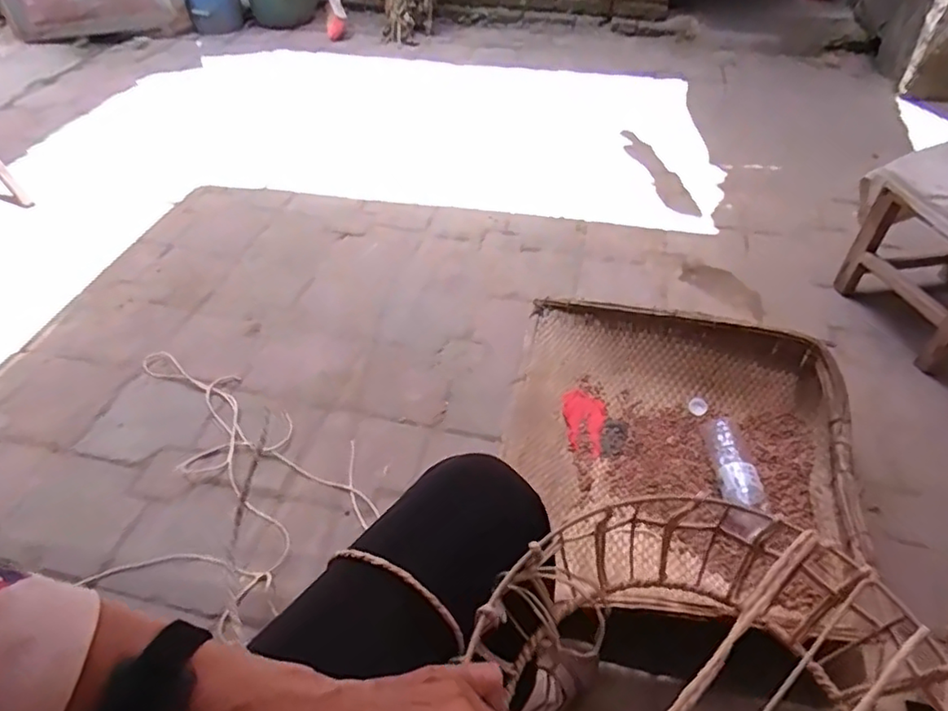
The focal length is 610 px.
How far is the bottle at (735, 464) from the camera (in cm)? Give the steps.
Endpoints: (719, 418), (748, 507)
Physical span ≈ 15.6 cm
Span in pixels = sqrt((748 - 719)^2 + (507 - 418)^2) = 94 px
Depth = focal length * physical span / span in pixels = 610 * 15.6 / 94 = 101.2 cm
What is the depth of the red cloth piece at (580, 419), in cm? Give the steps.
Endpoints: (591, 394), (591, 457)
Physical span ≈ 11.5 cm
Span in pixels = 457 - 394 = 63 px
Depth = focal length * physical span / span in pixels = 610 * 11.5 / 63 = 111.3 cm
